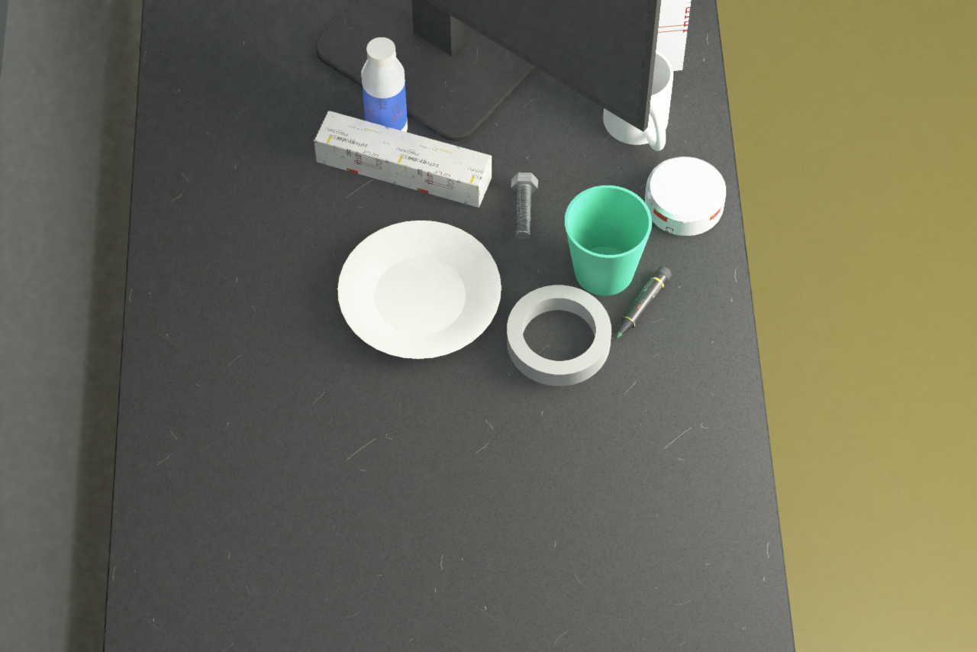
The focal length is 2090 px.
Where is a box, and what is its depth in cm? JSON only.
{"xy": [403, 159], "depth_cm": 224.2}
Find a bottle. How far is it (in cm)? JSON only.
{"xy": [384, 85], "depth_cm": 221.9}
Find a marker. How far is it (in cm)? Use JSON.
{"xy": [644, 299], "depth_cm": 218.0}
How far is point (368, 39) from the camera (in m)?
2.367
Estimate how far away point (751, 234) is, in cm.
312.9
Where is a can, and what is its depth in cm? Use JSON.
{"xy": [685, 195], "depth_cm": 222.4}
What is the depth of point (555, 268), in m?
2.219
